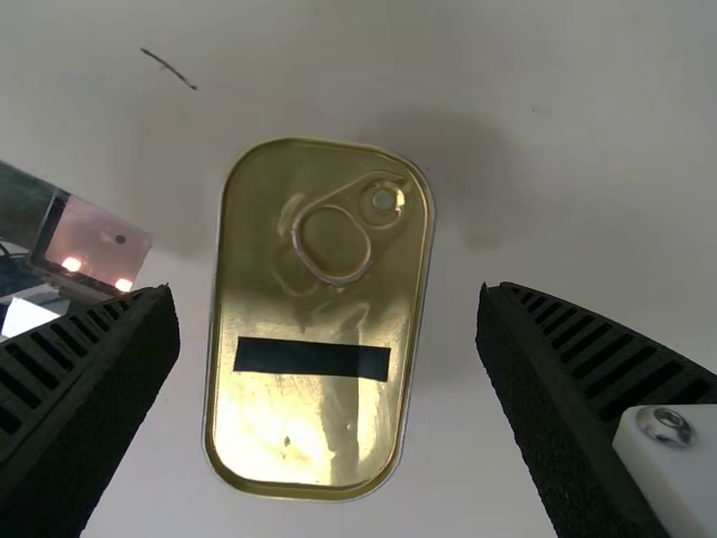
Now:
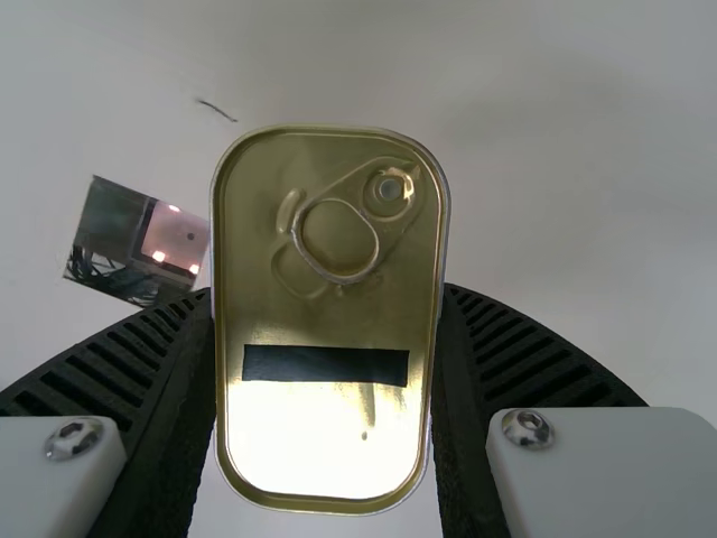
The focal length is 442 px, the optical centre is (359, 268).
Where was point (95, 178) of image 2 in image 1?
out of view
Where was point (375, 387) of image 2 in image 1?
moved
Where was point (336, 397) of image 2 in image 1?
moved
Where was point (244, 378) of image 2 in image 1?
moved
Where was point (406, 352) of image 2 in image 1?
moved
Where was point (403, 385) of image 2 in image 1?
moved
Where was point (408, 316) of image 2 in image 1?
moved
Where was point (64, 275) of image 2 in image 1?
out of view
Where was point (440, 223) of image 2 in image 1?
moved
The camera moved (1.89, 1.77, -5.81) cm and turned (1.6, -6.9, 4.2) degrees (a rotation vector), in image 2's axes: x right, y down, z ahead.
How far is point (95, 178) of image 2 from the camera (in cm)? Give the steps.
Match in image 1: out of view, so can't triangulate
Estimated depth ≈ 23.4 cm
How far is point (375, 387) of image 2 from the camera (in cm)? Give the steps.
Match in image 1: it moved, so can't triangulate
Estimated depth ≈ 10.6 cm
